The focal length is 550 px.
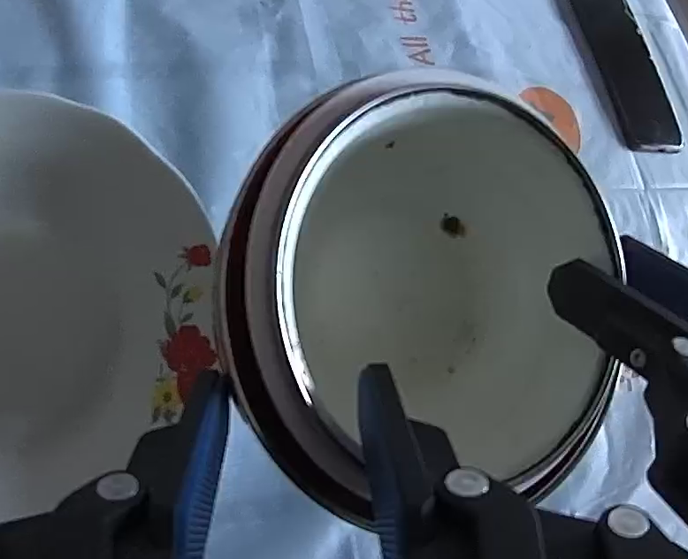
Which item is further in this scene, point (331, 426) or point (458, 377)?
point (458, 377)

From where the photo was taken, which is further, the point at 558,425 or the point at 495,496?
the point at 558,425

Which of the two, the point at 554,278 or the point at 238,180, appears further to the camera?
the point at 238,180

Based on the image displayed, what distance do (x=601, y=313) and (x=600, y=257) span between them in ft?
0.077

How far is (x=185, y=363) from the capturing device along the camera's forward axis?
183mm

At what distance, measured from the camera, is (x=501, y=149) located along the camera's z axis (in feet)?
0.516

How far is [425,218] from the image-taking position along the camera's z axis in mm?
173

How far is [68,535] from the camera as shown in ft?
0.209

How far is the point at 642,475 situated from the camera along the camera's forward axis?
0.956 feet

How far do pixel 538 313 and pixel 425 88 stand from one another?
8.1cm

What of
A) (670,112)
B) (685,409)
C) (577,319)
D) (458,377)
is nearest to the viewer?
(685,409)

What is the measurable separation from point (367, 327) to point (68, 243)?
4.84 inches

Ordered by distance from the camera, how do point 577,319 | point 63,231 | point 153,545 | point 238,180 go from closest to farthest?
point 153,545 → point 577,319 → point 63,231 → point 238,180

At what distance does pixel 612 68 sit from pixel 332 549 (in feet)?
1.220

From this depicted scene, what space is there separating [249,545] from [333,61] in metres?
0.245

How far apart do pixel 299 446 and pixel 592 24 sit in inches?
15.57

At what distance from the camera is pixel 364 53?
0.285 m

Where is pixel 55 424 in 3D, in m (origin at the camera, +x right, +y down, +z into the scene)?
(-0.110, 0.058, 0.182)

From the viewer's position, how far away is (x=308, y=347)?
15.7cm

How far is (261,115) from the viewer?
0.255 metres

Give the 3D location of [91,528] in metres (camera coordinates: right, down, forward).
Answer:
(-0.035, 0.037, 0.066)

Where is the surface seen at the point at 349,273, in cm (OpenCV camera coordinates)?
(0.2, -0.2, 16.6)

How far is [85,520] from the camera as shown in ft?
0.222
